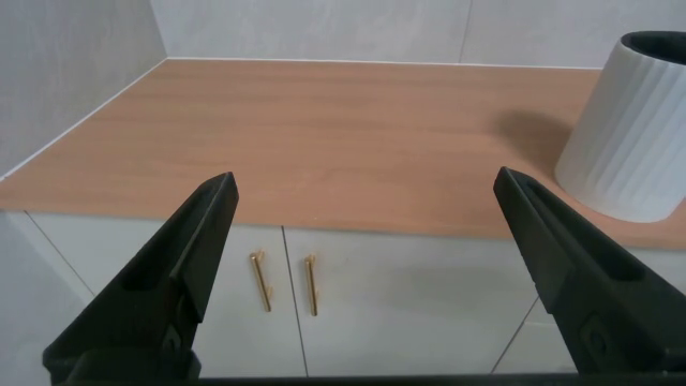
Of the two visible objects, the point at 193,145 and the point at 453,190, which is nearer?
the point at 453,190

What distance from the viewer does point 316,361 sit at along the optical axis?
0.810 meters

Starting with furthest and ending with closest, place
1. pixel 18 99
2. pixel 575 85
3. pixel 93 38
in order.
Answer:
1. pixel 575 85
2. pixel 93 38
3. pixel 18 99

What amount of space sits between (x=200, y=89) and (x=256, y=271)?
47.1cm

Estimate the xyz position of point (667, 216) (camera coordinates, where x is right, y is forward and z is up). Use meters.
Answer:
(0.434, 0.455, -0.025)

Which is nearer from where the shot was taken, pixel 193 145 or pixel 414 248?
pixel 414 248

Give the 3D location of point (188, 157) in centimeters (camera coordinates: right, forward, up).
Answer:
(-24.5, 56.5, 6.5)

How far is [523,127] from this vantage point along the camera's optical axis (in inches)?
25.41

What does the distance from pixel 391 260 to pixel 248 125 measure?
356mm

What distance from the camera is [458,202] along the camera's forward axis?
479 millimetres

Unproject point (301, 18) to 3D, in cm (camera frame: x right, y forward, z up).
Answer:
(-9.3, 85.4, 43.8)

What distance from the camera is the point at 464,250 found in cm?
48.4

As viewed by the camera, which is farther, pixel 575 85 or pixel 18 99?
pixel 575 85

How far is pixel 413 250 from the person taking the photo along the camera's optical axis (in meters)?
0.491

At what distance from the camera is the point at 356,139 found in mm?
605

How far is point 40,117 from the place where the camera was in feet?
1.928

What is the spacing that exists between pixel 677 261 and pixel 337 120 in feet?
1.839

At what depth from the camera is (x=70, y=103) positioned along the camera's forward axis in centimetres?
64.3

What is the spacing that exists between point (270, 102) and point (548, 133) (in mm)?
534

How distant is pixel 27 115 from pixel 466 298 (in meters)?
0.775

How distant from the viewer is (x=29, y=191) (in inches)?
19.71

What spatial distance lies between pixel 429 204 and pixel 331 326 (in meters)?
0.342

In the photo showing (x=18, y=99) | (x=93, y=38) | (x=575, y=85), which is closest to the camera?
(x=18, y=99)
